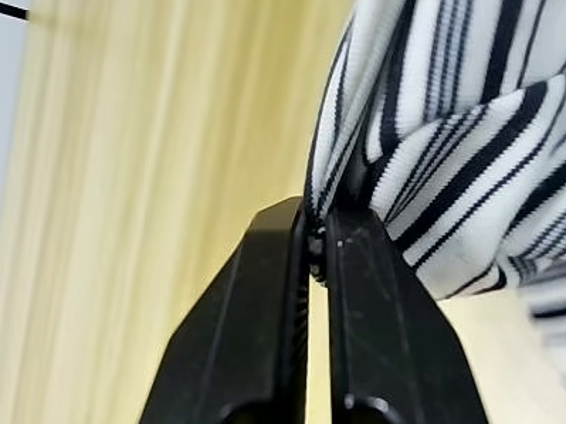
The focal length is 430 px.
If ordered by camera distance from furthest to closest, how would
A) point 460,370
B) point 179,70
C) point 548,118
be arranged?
point 179,70, point 548,118, point 460,370

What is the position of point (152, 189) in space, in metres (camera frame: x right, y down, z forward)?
(-0.087, -0.016, 0.300)

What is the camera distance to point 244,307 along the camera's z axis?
0.06 m

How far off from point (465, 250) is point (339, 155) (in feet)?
0.12

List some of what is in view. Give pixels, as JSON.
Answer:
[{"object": "fabric", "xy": [555, 36]}]

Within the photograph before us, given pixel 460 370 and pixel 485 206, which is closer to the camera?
pixel 460 370

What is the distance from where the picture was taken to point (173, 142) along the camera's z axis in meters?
0.28

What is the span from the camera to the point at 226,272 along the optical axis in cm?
7.0

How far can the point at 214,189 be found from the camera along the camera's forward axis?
0.24m

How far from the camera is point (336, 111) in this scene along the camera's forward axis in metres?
0.09

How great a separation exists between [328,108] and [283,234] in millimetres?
31

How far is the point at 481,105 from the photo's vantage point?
8.6 cm

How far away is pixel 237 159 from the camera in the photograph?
0.746 feet

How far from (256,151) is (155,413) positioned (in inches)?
6.60

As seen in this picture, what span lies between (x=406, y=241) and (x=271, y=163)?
11.8cm

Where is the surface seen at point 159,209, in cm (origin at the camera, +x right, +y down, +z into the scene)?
(-7.9, -0.2, 28.9)

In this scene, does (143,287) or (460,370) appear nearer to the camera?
(460,370)

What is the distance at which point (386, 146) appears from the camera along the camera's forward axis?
0.285 feet
